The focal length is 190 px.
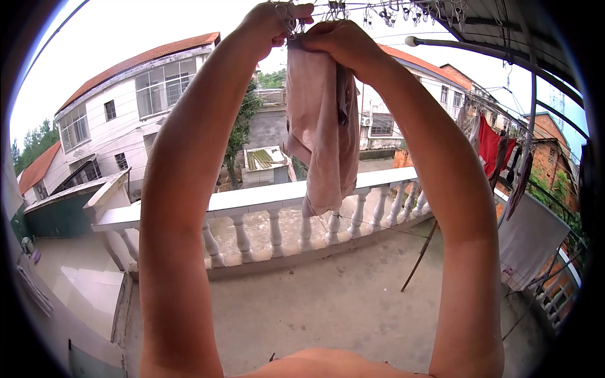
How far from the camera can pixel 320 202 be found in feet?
0.951

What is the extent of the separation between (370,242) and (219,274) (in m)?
1.551

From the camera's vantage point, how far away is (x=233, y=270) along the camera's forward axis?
1.528 m

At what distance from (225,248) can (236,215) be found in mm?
5053

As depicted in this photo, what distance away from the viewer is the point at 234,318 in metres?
1.213

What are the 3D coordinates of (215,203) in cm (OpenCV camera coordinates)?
(-56.1, 9.9, 121.0)

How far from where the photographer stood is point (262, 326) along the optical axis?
1.165 m

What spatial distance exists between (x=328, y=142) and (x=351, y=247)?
5.907ft

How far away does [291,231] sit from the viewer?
6.204 metres

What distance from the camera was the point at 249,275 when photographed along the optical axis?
1570 mm

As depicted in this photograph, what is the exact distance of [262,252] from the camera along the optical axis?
5.164 ft

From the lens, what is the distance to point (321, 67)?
8.59 inches

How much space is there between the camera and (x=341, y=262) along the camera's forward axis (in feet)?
5.709

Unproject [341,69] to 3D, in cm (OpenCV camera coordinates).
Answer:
(5.4, -15.4, 21.3)

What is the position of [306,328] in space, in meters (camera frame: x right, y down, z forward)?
(0.053, 1.057, 1.183)
